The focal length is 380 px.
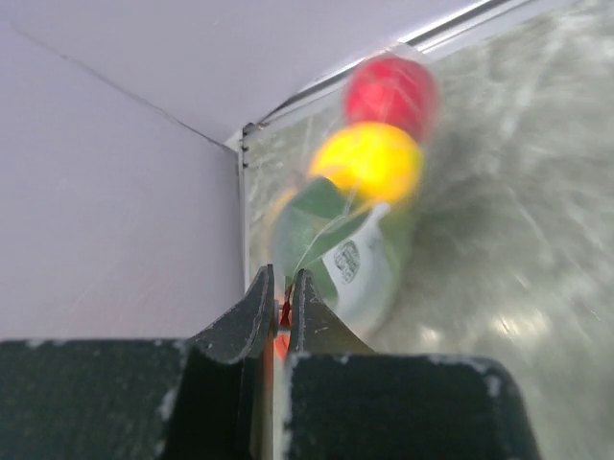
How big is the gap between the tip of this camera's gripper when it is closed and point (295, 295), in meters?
0.036

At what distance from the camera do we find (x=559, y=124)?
354mm

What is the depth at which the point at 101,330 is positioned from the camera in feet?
1.233

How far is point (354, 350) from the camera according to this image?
0.076 meters

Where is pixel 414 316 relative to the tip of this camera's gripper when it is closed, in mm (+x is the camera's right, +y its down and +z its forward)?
(117, 68, 233)

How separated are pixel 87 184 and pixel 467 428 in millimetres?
458

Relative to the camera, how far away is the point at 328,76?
1.734 ft

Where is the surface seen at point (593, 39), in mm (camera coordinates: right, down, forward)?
(275, -185, 356)

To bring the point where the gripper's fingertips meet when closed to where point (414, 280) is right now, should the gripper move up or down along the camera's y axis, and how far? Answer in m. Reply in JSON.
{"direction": "down", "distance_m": 0.032}

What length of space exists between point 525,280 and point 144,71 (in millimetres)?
488

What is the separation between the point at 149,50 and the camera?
17.33 inches

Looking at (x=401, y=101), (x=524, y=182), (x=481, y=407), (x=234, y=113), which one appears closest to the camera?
(x=481, y=407)

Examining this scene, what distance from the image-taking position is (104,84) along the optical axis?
46.2 cm

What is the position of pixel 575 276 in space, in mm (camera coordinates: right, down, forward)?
(230, 38, 318)

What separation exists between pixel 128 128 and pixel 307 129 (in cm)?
23.5

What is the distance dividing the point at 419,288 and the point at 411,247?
0.045 m

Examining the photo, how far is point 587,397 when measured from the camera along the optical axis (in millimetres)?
293

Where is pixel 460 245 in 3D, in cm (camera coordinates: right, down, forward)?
(15.6, 1.3, 37.5)

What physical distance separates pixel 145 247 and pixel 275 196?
18.3cm

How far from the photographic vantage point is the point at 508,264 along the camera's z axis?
1.140 ft

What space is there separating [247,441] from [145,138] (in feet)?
1.635

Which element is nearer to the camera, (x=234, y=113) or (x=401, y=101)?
(x=401, y=101)

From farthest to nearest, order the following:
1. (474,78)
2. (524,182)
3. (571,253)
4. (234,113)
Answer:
(234,113), (474,78), (524,182), (571,253)

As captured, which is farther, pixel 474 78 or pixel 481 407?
pixel 474 78

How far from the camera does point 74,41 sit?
0.414 m

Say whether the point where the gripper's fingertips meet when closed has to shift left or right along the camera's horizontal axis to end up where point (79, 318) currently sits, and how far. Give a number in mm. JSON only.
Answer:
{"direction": "left", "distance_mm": 214}

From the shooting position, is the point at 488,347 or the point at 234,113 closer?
the point at 488,347
